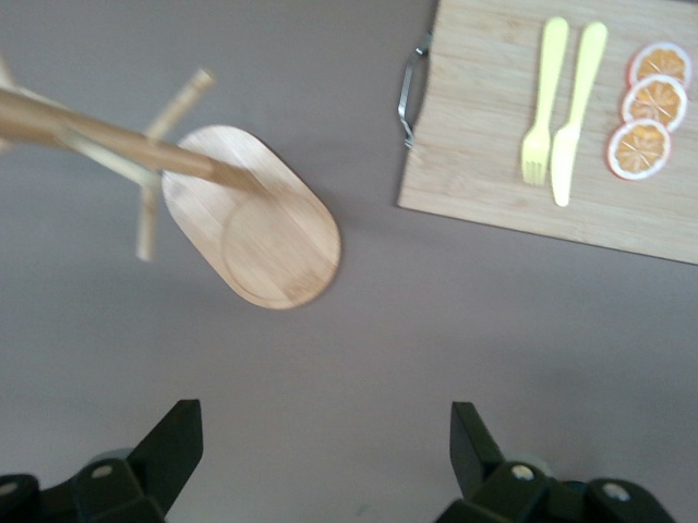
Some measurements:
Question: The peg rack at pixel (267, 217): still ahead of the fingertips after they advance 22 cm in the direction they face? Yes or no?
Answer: Yes.

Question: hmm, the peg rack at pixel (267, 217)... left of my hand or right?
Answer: left

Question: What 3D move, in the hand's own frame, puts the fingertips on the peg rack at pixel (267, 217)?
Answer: 8.1 cm to the left / 8.9 cm up / 29.9 cm forward.

